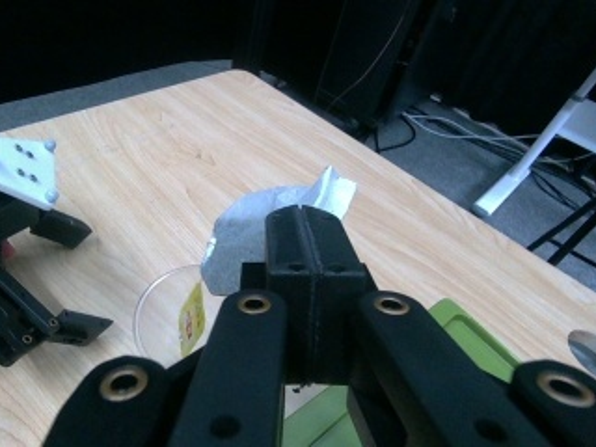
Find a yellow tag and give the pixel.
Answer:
[190, 317]

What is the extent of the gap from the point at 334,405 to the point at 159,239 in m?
0.246

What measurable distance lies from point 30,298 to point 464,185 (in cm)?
170.1

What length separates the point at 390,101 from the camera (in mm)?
1606

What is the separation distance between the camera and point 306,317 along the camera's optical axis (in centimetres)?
8.2

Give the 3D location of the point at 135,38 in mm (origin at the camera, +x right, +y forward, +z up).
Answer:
(-617, 1471, 702)

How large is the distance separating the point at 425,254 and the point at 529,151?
4.968 ft

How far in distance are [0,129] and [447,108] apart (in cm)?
194.2

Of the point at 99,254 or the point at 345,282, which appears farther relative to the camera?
the point at 99,254

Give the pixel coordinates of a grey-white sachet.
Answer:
(261, 222)

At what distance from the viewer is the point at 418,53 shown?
1.478 m

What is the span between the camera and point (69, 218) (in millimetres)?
301

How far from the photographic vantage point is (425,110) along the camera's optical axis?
206.9 centimetres

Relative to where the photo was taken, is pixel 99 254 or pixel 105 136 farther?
pixel 105 136

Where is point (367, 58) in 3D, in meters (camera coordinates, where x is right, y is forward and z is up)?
(0.253, 1.519, 0.608)

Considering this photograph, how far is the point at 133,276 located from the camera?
1.040 feet

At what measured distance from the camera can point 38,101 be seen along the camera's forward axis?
1.350 m

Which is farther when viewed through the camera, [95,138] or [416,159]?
[416,159]

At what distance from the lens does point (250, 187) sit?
0.430m
